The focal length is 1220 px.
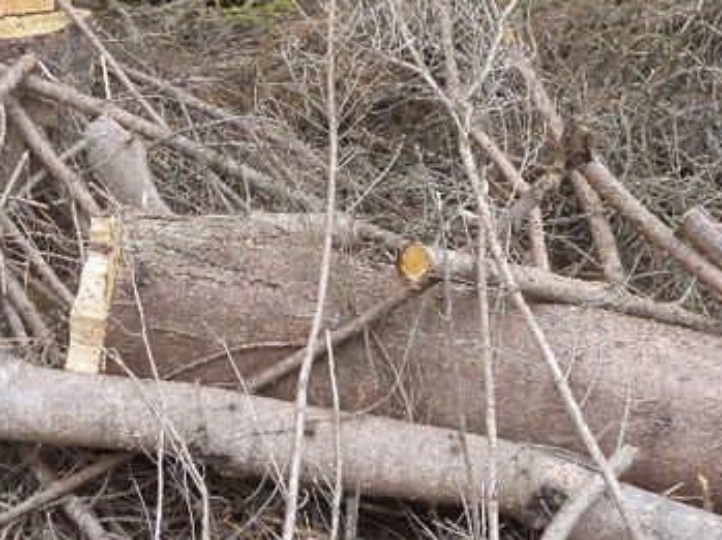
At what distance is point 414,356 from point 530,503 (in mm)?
511

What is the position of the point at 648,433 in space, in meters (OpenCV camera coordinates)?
(0.79, 0.45, 3.46)

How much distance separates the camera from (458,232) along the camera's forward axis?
4371mm

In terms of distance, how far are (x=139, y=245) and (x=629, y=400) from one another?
56.9 inches

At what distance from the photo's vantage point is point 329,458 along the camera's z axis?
11.0 ft

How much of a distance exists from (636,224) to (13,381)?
191cm

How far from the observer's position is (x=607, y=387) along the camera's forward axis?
3480 mm

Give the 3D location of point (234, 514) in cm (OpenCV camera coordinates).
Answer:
(-37, 71, 359)

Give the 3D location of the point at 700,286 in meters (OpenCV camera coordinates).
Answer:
(1.12, 0.05, 4.13)

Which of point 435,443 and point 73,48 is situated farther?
point 73,48

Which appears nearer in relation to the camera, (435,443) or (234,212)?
(435,443)

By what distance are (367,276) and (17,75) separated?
5.04ft

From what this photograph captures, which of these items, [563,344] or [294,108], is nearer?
[563,344]

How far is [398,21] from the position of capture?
3.62m

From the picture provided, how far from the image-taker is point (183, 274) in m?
3.52

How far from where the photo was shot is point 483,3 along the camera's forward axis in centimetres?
411

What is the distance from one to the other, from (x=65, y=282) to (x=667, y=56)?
254cm

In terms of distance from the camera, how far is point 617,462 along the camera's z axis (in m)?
3.32

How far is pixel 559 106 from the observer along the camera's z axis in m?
4.89

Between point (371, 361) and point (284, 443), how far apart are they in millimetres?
358

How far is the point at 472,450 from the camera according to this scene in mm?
3364
